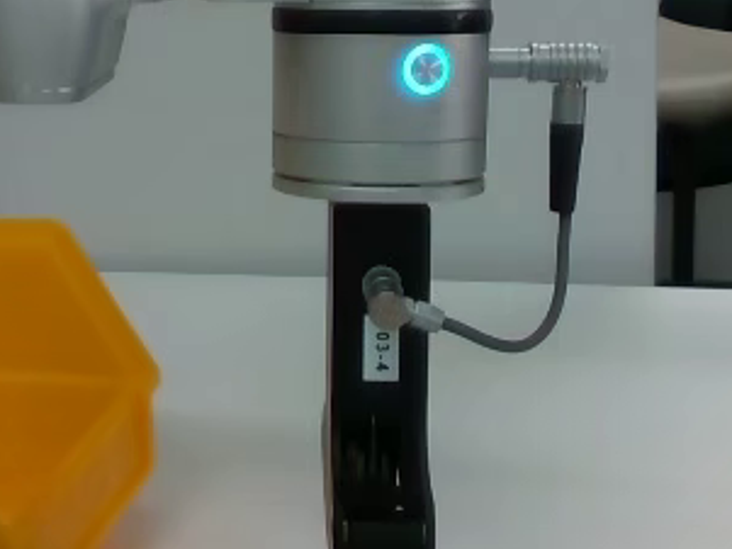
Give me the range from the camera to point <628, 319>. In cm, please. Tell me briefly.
I'd estimate 76.2 cm.
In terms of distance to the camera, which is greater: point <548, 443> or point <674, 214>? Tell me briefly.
point <674, 214>
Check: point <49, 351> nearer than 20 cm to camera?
No.
